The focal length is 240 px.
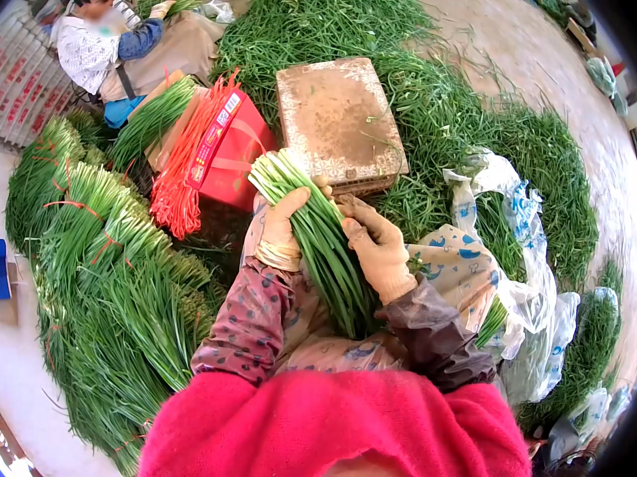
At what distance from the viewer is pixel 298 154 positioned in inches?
25.36

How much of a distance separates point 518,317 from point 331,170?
791 millimetres

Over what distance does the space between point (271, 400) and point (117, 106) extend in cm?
124.9

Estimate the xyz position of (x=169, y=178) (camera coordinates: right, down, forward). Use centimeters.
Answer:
(-35.7, -14.9, 50.0)

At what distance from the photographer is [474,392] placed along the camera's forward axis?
211mm

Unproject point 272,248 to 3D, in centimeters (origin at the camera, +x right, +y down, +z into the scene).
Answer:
(-6.4, 1.3, 33.2)

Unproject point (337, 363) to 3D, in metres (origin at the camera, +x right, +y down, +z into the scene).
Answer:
(0.029, 0.176, 0.313)

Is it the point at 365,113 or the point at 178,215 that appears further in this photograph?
the point at 365,113

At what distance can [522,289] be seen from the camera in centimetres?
61.7

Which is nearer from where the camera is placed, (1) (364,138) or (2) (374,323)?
(2) (374,323)

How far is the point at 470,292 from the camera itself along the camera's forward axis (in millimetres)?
419

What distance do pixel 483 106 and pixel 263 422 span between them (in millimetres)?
1354

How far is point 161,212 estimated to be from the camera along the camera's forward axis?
0.501 m

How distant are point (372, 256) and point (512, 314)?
2.237ft

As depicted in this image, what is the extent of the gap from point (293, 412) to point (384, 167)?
60.2 cm

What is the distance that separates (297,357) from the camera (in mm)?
346

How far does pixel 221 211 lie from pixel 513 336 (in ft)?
3.823

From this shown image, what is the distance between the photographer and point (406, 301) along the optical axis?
29.0cm

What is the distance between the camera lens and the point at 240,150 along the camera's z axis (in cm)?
63.7

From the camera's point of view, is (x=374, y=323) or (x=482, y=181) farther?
(x=482, y=181)

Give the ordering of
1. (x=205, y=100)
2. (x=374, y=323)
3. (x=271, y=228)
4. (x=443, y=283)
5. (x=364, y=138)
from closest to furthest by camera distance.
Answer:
(x=271, y=228) < (x=374, y=323) < (x=443, y=283) < (x=205, y=100) < (x=364, y=138)

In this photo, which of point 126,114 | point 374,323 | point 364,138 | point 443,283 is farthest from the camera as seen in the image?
point 126,114

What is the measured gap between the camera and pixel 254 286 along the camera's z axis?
1.038ft
